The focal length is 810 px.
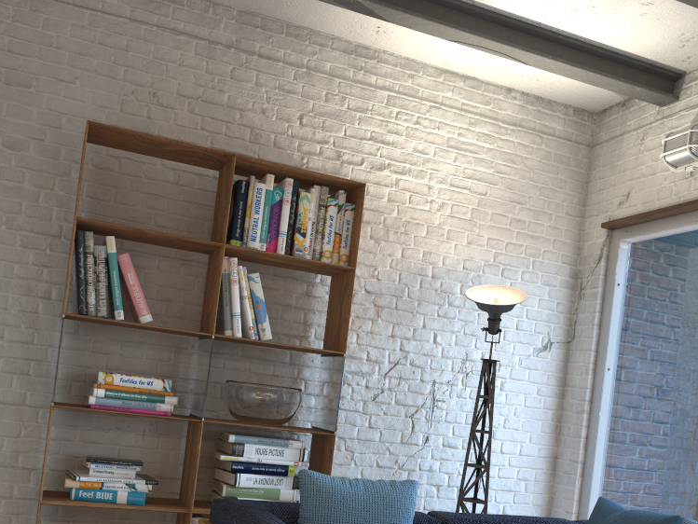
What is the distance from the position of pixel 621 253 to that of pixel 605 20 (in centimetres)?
134

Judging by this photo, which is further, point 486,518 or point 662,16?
point 662,16

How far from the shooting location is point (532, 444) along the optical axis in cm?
478

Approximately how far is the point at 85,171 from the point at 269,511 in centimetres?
193

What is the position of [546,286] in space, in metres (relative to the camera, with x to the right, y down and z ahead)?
(1.20, 0.15, 4.93)

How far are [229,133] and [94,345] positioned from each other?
1283 millimetres

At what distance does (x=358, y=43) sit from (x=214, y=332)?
1769 millimetres

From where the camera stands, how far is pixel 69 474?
145 inches

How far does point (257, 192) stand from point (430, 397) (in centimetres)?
153

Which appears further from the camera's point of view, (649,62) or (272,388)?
(649,62)

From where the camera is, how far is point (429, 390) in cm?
459

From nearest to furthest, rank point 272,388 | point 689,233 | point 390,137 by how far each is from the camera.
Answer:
point 272,388
point 689,233
point 390,137

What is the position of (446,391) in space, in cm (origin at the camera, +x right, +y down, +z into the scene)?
(56, 74, 463)

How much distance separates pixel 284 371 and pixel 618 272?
202 cm

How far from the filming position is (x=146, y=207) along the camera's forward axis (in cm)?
417

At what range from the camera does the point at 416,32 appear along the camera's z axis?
4451mm

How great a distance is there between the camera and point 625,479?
4.35 meters

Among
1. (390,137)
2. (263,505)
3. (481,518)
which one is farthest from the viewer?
(390,137)

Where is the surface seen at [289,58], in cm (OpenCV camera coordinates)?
(-31, -106, 452)

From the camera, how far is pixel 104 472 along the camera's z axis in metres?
3.69

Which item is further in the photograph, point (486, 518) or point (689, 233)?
point (689, 233)

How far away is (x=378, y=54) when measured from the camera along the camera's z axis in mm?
4705

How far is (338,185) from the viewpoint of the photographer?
13.8ft
